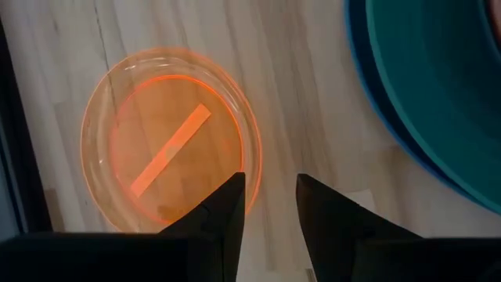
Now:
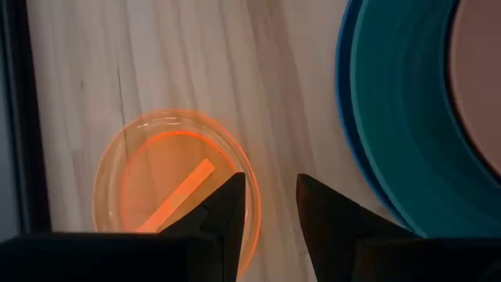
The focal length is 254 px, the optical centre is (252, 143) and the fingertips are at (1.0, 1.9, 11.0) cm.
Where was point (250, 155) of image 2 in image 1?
[249, 98]
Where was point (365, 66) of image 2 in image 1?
out of view
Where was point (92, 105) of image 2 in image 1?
[71, 49]
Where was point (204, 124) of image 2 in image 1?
[197, 63]
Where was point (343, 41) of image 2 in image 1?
out of view
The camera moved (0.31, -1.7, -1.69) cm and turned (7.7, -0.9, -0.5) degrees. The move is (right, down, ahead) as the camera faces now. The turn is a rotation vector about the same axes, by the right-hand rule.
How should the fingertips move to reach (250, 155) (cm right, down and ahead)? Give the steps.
Same point in image 1: (249, 98)
Lens distortion: small
Corrected for the turn = (249, 98) rotated by (-7.7, 0.9, 0.5) degrees = (253, 133)
Disparity in y = 133 - 155 = -22 px
Pixels from centre = 133 - 143 = -10 px
Depth = (focal length * move down - pixels from centre * move ahead) / disparity = (254 * (-1.7) - (-10) * (-1.69)) / (-22) = (-431.8 - 16.9) / (-22) = -448.7 / (-22) = 20.4 cm
Right of the camera = (x - centre x) * depth / focal length = (250 - 252) * 20.4 / 254 = -0.2 cm
Down from the camera = (y - centre y) * depth / focal length = (155 - 143) * 20.4 / 254 = 1.0 cm
From the fingertips = (right, down, depth) - fingertips = (-0.2, 1.0, 20.4) - (1.0, 1.9, 11.0) = (-1.2, -0.9, 9.4) cm
Would the fingertips close on that exact spot? no
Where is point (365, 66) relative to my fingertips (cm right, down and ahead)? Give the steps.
Same point in image 1: out of view, so can't triangulate
Depth ~ 14.4 cm
Right of the camera = (x - centre x) * depth / focal length = (365 - 252) * 14.4 / 254 = 6.4 cm
Down from the camera = (y - centre y) * depth / focal length = (66 - 143) * 14.4 / 254 = -4.4 cm
From the fingertips = (right, down, depth) - fingertips = (6.4, -4.4, 14.4) - (1.0, 1.9, 11.0) = (5.4, -6.3, 3.4) cm
Would the fingertips close on that exact spot? no
